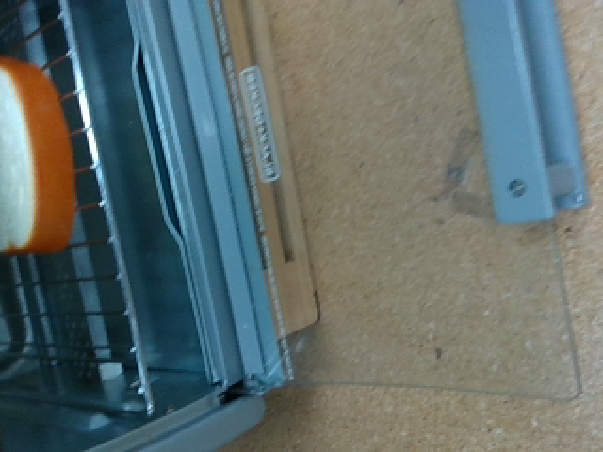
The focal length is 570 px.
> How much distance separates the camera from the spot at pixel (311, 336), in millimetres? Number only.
386
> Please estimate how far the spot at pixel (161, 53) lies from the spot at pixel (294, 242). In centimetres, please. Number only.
13.7
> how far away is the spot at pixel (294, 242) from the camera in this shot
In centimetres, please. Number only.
36.7
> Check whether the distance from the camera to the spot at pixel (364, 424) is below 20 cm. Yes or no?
No
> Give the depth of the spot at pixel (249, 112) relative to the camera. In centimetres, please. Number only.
30.6
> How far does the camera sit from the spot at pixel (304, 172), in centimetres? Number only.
36.9
